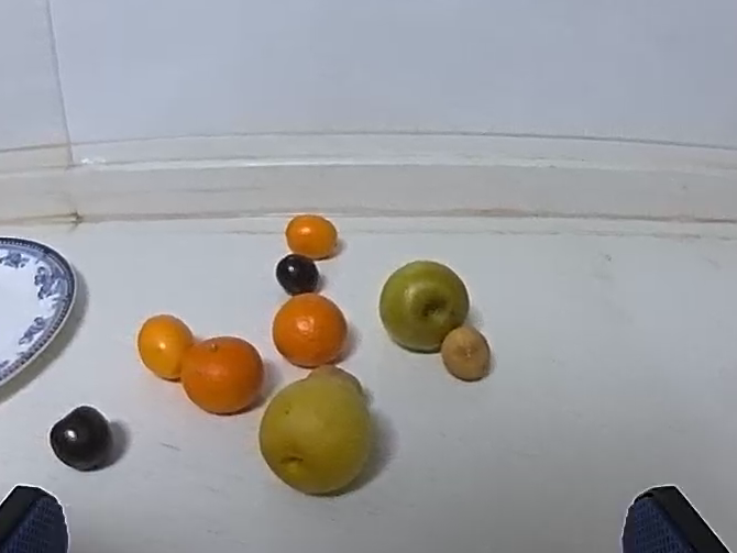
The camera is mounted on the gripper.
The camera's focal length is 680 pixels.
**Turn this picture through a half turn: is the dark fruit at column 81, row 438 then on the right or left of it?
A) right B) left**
A

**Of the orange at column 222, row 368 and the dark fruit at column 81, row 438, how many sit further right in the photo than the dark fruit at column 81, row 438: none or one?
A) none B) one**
B

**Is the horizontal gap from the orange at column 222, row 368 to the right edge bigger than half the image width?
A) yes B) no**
A

